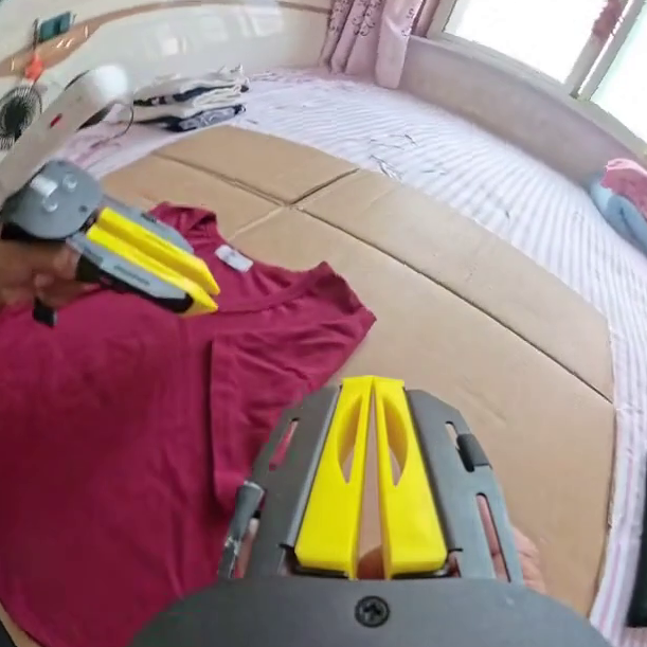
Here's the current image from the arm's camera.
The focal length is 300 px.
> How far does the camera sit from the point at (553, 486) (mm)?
344 mm.
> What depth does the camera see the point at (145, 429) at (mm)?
362 mm.
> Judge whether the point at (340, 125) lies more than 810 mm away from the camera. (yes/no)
Yes.
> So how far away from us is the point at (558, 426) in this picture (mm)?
421 mm.
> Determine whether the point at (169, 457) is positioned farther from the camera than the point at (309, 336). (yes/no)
No.
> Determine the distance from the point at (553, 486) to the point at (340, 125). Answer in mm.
1626 mm.
